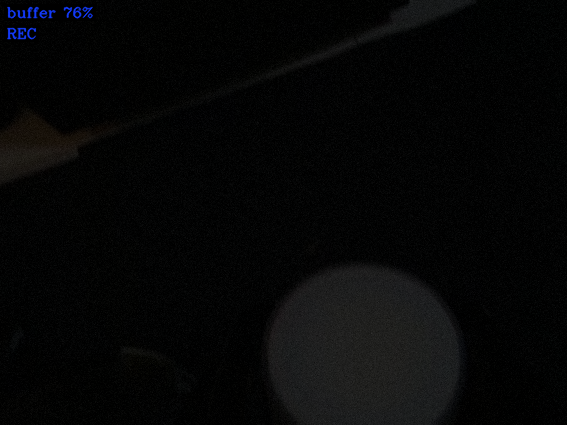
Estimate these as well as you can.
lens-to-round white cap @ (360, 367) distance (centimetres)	7.4
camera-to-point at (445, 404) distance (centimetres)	7.0
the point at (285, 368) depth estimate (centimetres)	7.4
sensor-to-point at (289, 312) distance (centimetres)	8.1
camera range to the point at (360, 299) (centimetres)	8.1
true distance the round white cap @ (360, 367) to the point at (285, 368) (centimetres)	1.2
